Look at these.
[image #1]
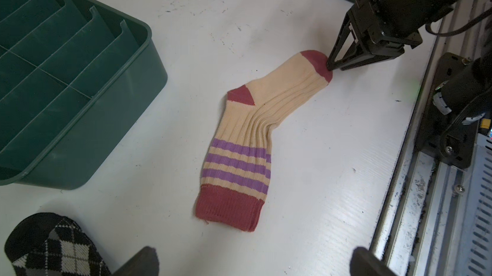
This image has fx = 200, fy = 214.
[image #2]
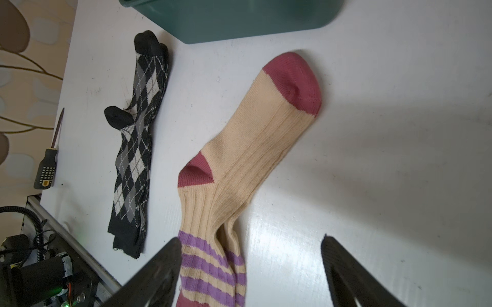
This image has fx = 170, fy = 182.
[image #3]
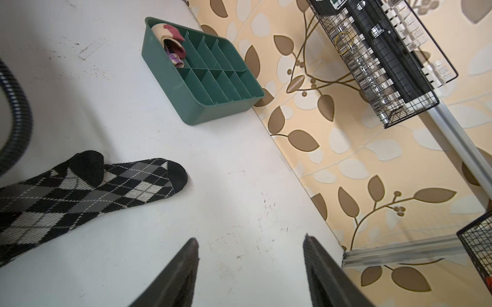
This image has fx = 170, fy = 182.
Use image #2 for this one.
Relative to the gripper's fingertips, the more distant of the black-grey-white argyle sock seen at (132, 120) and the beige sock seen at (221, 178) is the black-grey-white argyle sock.
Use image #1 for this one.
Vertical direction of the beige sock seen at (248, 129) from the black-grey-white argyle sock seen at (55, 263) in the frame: up
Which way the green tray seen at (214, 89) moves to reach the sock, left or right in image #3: left.
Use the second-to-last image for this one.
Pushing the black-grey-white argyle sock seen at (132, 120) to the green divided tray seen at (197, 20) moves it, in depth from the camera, closer
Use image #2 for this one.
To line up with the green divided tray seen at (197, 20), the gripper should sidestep left.
